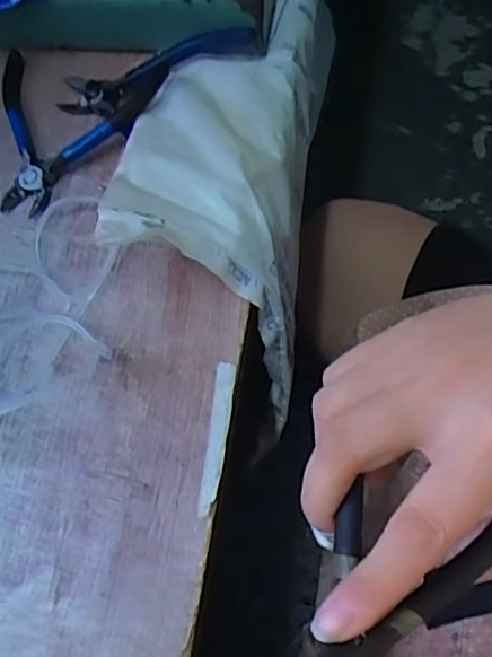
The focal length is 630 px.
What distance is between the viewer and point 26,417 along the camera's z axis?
32.5cm

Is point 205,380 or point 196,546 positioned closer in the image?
point 196,546

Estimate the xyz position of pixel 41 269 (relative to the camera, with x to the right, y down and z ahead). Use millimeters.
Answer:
(-117, -34, 359)

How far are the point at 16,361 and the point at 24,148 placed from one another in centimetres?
13.8

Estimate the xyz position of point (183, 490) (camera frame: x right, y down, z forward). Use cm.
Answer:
(-3.1, 7.9, 30.2)

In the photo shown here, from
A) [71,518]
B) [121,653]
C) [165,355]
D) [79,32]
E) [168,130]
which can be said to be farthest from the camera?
[79,32]

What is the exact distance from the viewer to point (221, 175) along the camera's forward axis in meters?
0.353

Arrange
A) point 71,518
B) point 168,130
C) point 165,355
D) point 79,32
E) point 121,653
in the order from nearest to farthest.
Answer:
1. point 121,653
2. point 71,518
3. point 165,355
4. point 168,130
5. point 79,32

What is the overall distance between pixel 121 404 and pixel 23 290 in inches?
3.66

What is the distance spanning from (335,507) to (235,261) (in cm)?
16.0

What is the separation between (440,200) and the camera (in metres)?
1.238

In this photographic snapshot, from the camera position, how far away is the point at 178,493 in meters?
0.301

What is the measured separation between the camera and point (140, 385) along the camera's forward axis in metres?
0.326

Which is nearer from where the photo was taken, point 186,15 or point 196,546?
point 196,546

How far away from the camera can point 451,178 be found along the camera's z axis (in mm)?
1254

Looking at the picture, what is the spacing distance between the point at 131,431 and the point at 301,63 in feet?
0.855

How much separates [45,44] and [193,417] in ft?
0.913

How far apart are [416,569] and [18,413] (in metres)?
0.224

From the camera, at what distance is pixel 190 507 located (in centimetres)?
29.7

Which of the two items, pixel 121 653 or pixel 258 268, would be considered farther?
pixel 258 268

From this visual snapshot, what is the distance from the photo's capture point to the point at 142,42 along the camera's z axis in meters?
0.413

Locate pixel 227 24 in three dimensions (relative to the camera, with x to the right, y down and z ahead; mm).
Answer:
(-11, -179, 385)

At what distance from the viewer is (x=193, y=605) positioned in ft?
0.916
